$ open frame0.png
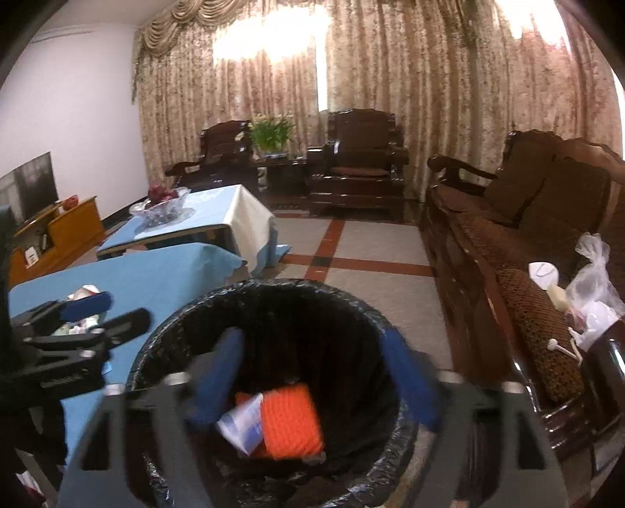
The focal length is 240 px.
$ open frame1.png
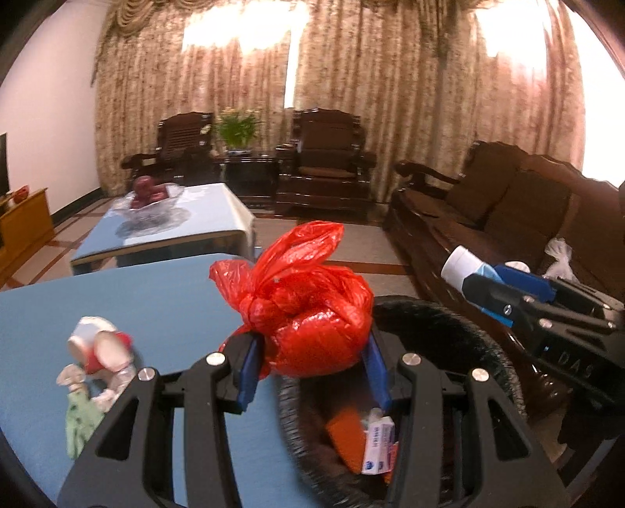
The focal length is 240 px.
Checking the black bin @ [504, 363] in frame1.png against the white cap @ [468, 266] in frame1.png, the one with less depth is the white cap.
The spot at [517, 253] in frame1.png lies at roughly 935 millimeters from the camera.
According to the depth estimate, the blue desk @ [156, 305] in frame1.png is 339 millimeters from the camera.
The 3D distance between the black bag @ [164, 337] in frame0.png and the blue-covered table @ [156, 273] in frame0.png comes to 261 millimeters.
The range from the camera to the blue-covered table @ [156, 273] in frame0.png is 467 millimeters.
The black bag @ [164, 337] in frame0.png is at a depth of 272 millimeters.
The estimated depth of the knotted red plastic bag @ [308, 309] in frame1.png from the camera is 96 millimeters.
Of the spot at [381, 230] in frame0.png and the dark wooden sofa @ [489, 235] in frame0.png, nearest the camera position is the dark wooden sofa @ [489, 235] in frame0.png.
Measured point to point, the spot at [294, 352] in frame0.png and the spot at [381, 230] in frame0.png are 1565 millimeters apart.
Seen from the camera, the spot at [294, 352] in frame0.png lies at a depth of 385 millimeters.
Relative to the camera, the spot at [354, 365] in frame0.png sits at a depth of 315 millimeters.
